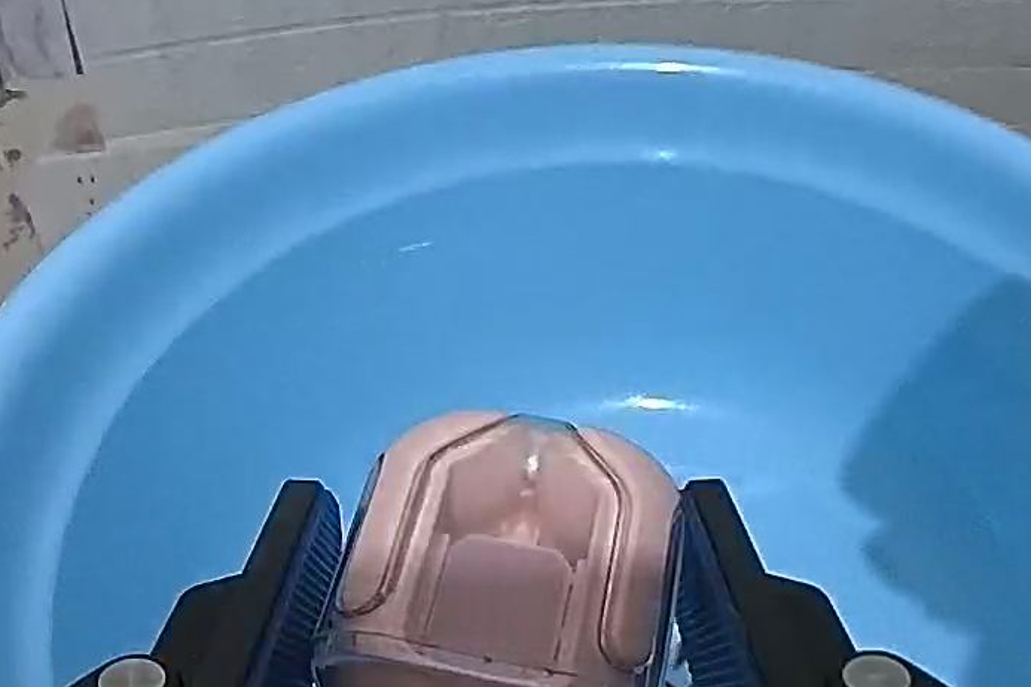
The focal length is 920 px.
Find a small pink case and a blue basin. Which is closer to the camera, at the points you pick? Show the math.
Small pink case: pixel (502, 613), depth ≈ 9.3 cm
Blue basin: pixel (790, 277), depth ≈ 23.2 cm
Comparison: 9.3 < 23.2
Answer: small pink case
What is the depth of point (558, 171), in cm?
23.8
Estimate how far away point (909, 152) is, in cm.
20.8
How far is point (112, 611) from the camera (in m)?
0.155
